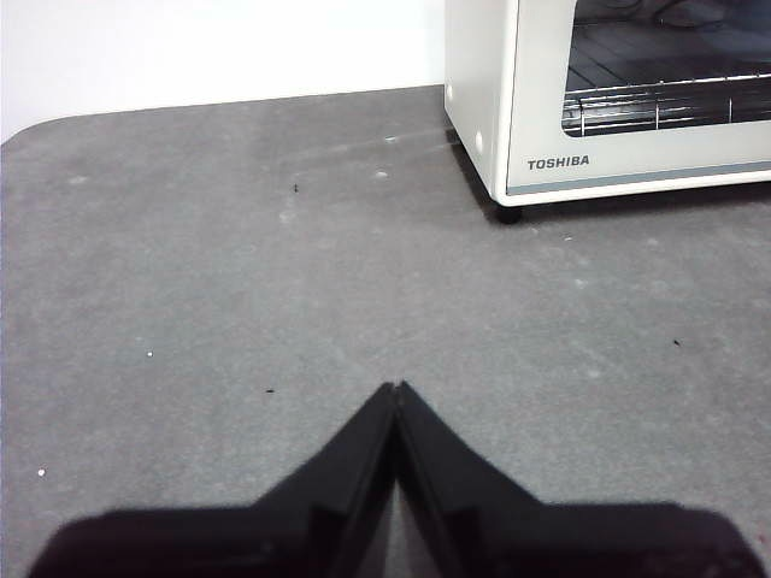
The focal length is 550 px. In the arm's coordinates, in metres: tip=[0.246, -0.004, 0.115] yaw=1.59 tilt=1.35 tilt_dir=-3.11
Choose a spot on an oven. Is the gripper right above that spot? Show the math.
Oven: pixel (602, 108)
Where the gripper would land: below the picture
Offset right in the picture ≈ 0.128 m
Offset up in the picture ≈ 0.261 m
Picture right, in the arm's axes = (cos(yaw), sin(yaw)) = (cos(1.59), sin(1.59)) = (-0.019, 1.000)
Picture up, in the arm's axes = (-sin(yaw), cos(yaw)) = (-1.000, -0.019)
Move = offset right · picture right + offset up · picture up = 0.128 · (-0.019, 1.000) + 0.261 · (-1.000, -0.019) = (-0.263, 0.123) m
New position = tip + move = (0.246, -0.004) + (-0.263, 0.123) = (-0.017, 0.119) m
Length of the move = √((-0.263)² + 0.123²) = 0.290 m
Lined up (within 0.02 m)? 0.290 ≥ 0.02, so no
